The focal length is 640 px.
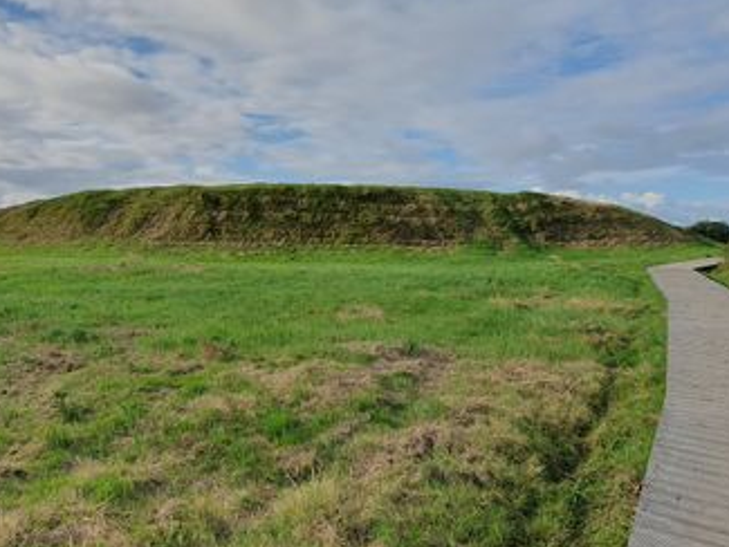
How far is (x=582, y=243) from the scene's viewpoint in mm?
45570

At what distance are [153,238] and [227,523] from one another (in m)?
39.6

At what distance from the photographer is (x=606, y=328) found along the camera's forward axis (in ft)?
42.0

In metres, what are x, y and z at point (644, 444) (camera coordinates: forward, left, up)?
(6.54, -2.72, -1.69)

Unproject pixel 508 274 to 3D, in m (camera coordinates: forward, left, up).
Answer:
(23.62, -5.07, -0.06)

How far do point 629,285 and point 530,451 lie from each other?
16269mm

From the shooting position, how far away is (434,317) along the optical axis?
45.8 feet

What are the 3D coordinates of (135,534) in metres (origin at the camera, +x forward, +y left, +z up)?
(4.41, 1.65, -1.87)

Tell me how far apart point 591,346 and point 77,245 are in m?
38.1

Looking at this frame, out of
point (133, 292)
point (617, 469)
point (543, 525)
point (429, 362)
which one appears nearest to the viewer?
point (543, 525)

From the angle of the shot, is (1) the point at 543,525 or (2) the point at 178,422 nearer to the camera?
(1) the point at 543,525

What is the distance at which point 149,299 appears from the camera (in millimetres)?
16182

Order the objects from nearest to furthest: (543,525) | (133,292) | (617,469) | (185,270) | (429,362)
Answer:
(543,525) → (617,469) → (429,362) → (133,292) → (185,270)

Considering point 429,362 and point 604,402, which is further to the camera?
point 429,362

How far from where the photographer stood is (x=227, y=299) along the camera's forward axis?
16.1 meters

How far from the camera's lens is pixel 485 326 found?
12946 millimetres

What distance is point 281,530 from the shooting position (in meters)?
4.58

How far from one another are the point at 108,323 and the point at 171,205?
3617cm

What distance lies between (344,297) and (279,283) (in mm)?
4066

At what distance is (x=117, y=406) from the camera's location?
728 centimetres

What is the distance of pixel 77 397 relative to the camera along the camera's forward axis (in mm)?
7559

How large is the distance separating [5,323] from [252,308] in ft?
17.2

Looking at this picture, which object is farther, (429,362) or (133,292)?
(133,292)
